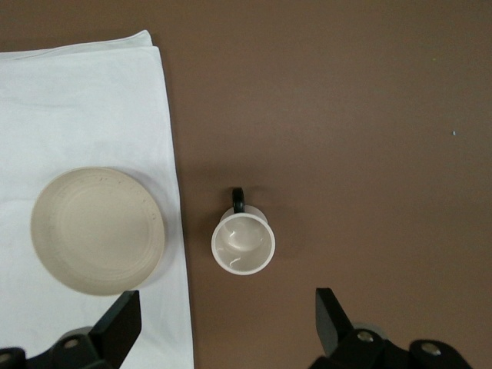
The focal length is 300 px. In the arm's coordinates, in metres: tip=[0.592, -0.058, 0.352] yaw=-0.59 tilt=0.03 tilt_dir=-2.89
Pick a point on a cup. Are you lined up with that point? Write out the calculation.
Cup: at (243, 238)
Going straight down, the gripper lands at: (242, 197)
Error right in the image ≈ -0.001 m
Error up in the image ≈ -0.083 m
Image right, in the arm's axes = (cos(yaw), sin(yaw)) = (cos(-0.59), sin(-0.59)) = (0.831, -0.556)
Image up, in the arm's axes = (-sin(yaw), cos(yaw)) = (0.556, 0.831)
Move = error right × image right + error up × image up = -0.001 × (0.831, -0.556) + (-0.083) × (0.556, 0.831) = (-0.047, -0.068) m
Goal = tip + move = (0.592, -0.058) + (-0.047, -0.068) = (0.545, -0.126) m
Length of the move = √((-0.047)² + (-0.068)²) = 0.083 m
Lined up (within 0.02 m)? 0.083 ≥ 0.02, so no
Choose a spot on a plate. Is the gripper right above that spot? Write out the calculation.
Plate: at (98, 224)
Going straight down, the gripper lands at: (242, 197)
Error right in the image ≈ -0.254 m
Error up in the image ≈ -0.053 m
Image right, in the arm's axes = (cos(yaw), sin(yaw)) = (cos(-0.59), sin(-0.59)) = (0.831, -0.556)
Image up, in the arm's axes = (-sin(yaw), cos(yaw)) = (0.556, 0.831)
Move = error right × image right + error up × image up = -0.254 × (0.831, -0.556) + (-0.053) × (0.556, 0.831) = (-0.241, 0.097) m
Goal = tip + move = (0.592, -0.058) + (-0.241, 0.097) = (0.351, 0.039) m
Length of the move = √((-0.241)² + 0.097²) = 0.260 m
Lined up (within 0.02 m)? 0.260 ≥ 0.02, so no
